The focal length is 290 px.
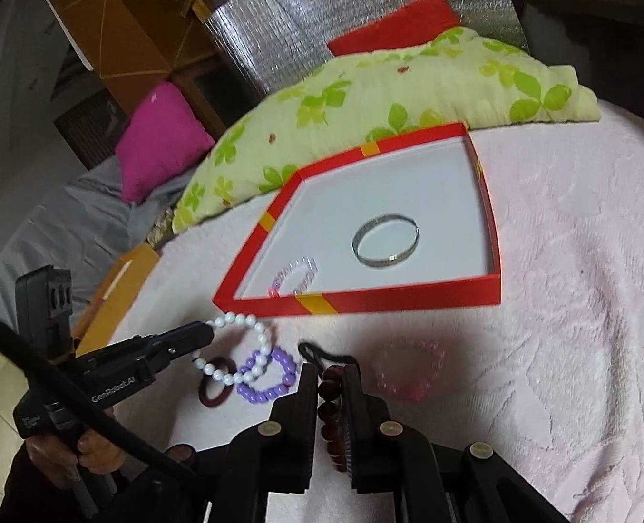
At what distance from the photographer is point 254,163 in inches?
20.04

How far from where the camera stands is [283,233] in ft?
1.222

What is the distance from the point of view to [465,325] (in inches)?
6.77

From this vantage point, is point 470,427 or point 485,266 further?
point 485,266

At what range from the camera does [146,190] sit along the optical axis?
83.5 centimetres

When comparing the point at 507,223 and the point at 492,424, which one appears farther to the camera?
the point at 507,223

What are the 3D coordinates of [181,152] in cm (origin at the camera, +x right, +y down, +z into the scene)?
(-44.0, -35.6, 80.9)

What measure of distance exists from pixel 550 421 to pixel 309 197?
1.255 ft

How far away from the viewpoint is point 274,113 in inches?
19.92

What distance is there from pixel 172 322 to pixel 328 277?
25.9 cm

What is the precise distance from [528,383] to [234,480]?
6.19 inches

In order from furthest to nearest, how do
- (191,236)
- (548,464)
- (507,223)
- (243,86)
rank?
(243,86)
(191,236)
(507,223)
(548,464)

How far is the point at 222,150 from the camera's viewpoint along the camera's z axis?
57.4cm

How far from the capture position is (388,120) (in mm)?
385

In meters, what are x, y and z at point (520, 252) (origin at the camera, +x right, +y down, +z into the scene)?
(0.154, -0.011, 0.191)

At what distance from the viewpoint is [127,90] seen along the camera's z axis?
2.798 feet

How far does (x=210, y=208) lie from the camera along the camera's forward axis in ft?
1.969

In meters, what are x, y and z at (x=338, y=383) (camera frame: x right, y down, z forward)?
(0.007, 0.052, 0.117)

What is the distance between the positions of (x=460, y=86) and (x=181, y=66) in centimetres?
95.7

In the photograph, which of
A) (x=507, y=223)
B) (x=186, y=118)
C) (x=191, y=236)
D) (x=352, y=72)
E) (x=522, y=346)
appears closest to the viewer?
(x=522, y=346)

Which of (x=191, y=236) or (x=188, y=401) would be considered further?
(x=191, y=236)

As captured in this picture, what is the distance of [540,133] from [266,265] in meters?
0.404

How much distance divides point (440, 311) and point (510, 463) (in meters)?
0.113
